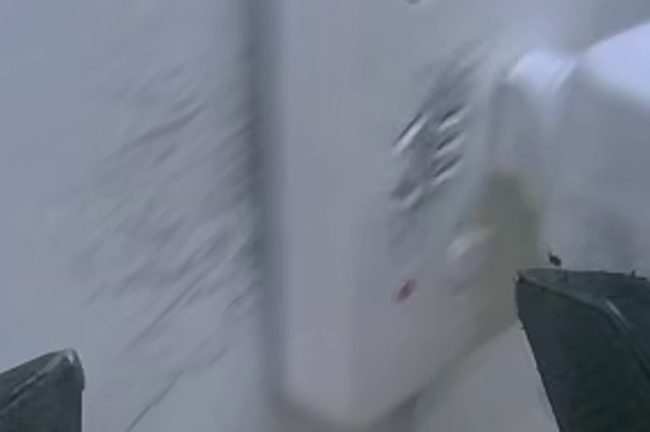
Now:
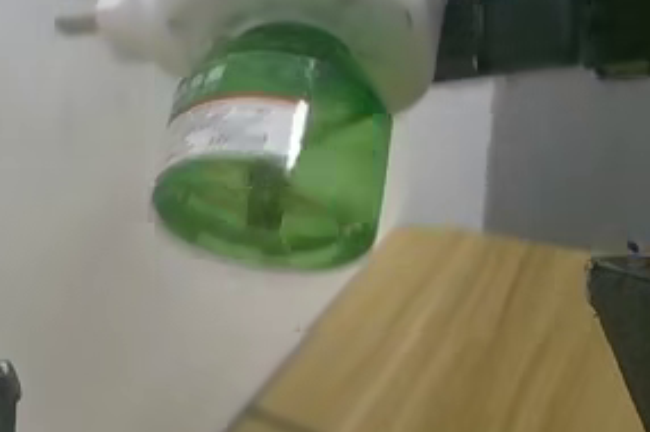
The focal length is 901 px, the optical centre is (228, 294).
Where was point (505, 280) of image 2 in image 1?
out of view
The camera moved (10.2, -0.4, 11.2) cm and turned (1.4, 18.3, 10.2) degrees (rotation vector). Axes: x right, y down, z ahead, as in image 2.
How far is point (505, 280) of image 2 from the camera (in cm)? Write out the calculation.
Same point in image 1: out of view, so can't triangulate
Depth ≈ 54.1 cm
